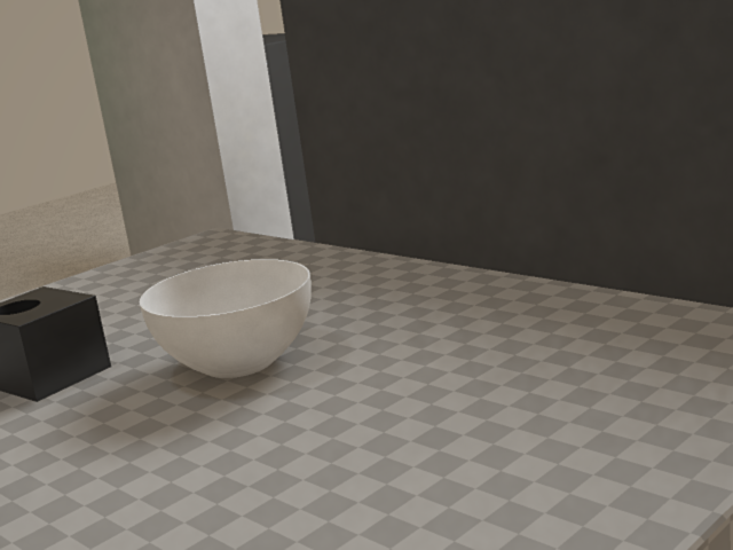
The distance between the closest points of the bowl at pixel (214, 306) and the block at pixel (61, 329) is 1.8 inches.
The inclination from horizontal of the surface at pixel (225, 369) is 44 degrees.
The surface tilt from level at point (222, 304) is 62 degrees.
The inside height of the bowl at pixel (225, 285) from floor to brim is 2.3 inches.
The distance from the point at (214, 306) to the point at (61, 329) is 4.7 inches.
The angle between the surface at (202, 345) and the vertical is 19 degrees.
